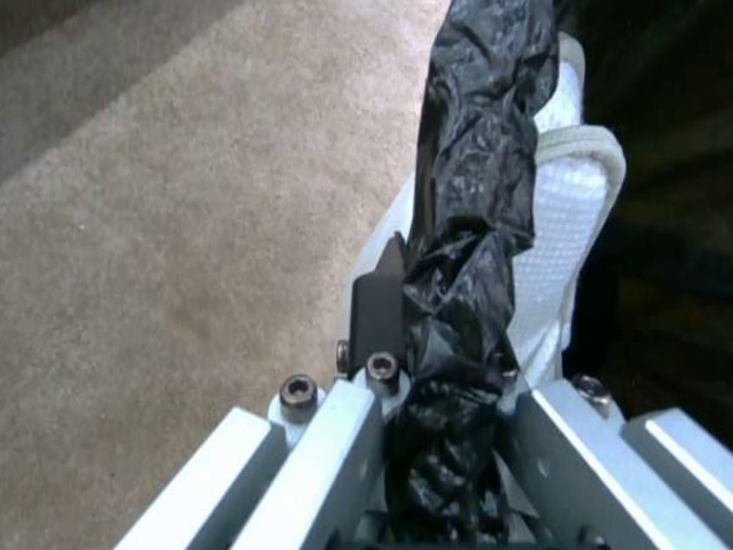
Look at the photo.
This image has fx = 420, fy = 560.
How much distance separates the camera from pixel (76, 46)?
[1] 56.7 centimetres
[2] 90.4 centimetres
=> 1
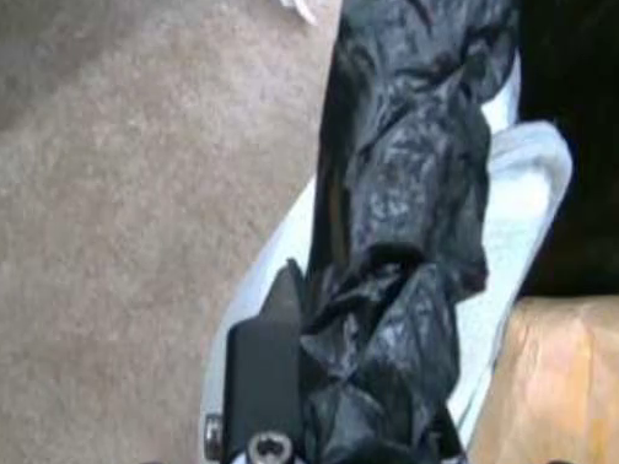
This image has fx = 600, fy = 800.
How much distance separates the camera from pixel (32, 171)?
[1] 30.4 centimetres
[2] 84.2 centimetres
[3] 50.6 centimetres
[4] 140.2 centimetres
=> 3
